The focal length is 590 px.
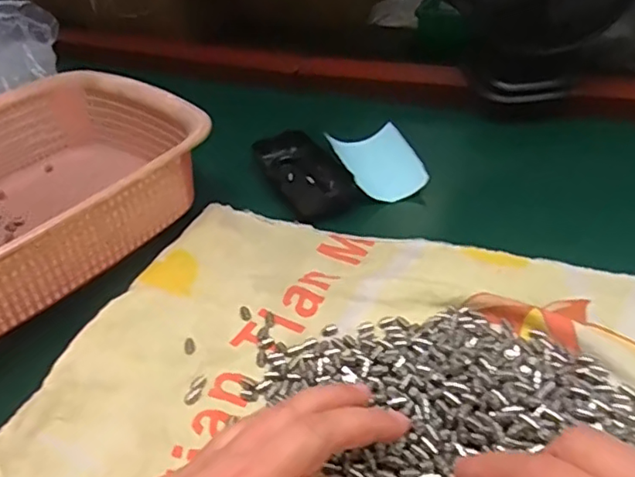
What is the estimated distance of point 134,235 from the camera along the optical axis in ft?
1.377

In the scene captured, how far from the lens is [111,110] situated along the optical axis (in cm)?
51.7

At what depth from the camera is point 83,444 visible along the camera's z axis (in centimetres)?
31.3

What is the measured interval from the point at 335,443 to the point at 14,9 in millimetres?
581

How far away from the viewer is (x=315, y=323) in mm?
376

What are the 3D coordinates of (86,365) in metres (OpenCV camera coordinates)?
(-0.136, 0.074, 0.348)

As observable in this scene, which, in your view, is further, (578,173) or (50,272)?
(578,173)

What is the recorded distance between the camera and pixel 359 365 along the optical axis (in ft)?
1.094

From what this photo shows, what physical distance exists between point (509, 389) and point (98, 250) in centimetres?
27.2

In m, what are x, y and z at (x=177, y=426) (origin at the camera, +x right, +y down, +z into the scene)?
(-0.076, 0.102, 0.321)

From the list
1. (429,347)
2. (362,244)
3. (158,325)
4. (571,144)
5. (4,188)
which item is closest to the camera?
(429,347)

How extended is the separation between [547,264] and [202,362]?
236 millimetres

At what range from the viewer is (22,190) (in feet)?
1.714

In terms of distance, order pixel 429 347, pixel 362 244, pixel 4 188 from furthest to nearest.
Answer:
1. pixel 4 188
2. pixel 362 244
3. pixel 429 347

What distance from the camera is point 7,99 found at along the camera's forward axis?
51.7 cm

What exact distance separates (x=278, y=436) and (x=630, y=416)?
186 mm

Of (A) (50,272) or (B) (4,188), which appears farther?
(B) (4,188)

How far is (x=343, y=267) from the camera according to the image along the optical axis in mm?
413

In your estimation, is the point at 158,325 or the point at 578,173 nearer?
the point at 158,325

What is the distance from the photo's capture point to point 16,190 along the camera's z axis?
1.706ft

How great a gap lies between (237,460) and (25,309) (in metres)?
0.212

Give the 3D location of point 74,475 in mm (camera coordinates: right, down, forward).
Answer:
(-123, 119, 298)

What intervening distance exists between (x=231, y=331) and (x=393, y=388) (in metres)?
0.115
